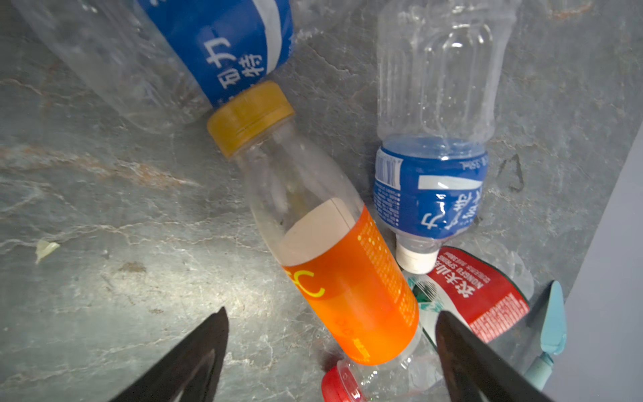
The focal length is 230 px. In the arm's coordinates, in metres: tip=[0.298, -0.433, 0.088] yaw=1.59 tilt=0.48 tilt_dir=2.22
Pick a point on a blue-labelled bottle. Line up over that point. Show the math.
Blue-labelled bottle: at (440, 39)
Spot straight below the gripper: (304, 295)
Error right in the picture ≈ 0.059 m
Error up in the picture ≈ 0.113 m
Picture right, in the arm's axes = (cos(yaw), sin(yaw)) = (cos(1.59), sin(1.59)) = (-0.019, 1.000)
Picture up, in the arm's axes = (-sin(yaw), cos(yaw)) = (-1.000, -0.019)
Move = error right × picture right + error up × picture up = 0.059 × (-0.019, 1.000) + 0.113 × (-1.000, -0.019) = (-0.114, 0.057) m
Target = tip + move = (0.298, -0.433) + (-0.114, 0.057) = (0.184, -0.376) m
Distance to move = √((-0.114)² + 0.057²) = 0.127 m
Already lined up (within 0.02 m)? 0.127 ≥ 0.02, so no
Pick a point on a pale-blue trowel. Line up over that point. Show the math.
Pale-blue trowel: at (554, 324)
Spot straight below the gripper: (304, 295)
Error right in the picture ≈ 0.337 m
Error up in the picture ≈ -0.136 m
Picture right, in the arm's axes = (cos(yaw), sin(yaw)) = (cos(1.59), sin(1.59)) = (-0.019, 1.000)
Picture up, in the arm's axes = (-sin(yaw), cos(yaw)) = (-1.000, -0.019)
Move = error right × picture right + error up × picture up = 0.337 × (-0.019, 1.000) + (-0.136) × (-1.000, -0.019) = (0.130, 0.340) m
Target = tip + move = (0.298, -0.433) + (0.130, 0.340) = (0.428, -0.093) m
Distance to move = √(0.130² + 0.340²) = 0.364 m
Already lined up (within 0.02 m)? 0.364 ≥ 0.02, so no
